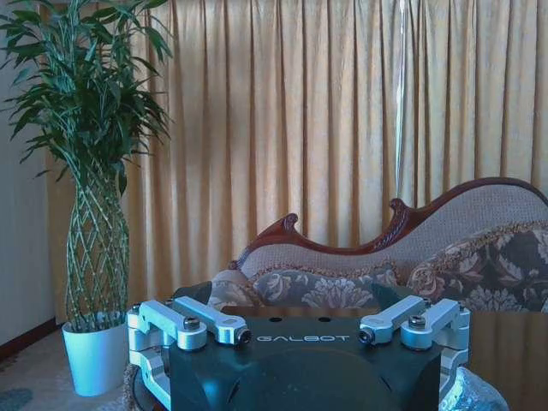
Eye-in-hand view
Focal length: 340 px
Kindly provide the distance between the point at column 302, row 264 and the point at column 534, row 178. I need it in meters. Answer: 1.743 meters.
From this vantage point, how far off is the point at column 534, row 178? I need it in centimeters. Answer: 222.4 centimeters.
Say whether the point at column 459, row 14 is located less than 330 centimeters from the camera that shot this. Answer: Yes.
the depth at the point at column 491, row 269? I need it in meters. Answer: 1.470 meters.
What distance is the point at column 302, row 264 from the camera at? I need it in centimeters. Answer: 168.6 centimeters.
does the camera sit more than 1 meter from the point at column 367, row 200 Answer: Yes.
